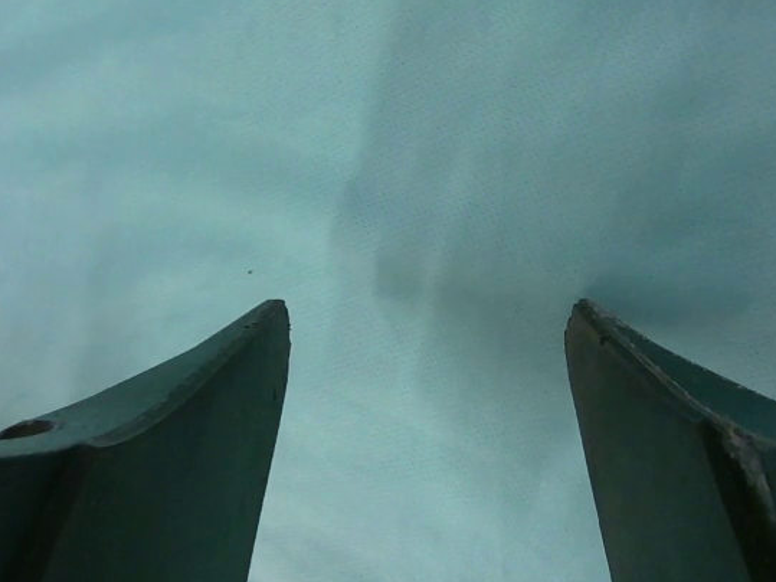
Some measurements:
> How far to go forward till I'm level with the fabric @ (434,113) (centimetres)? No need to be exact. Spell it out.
four centimetres
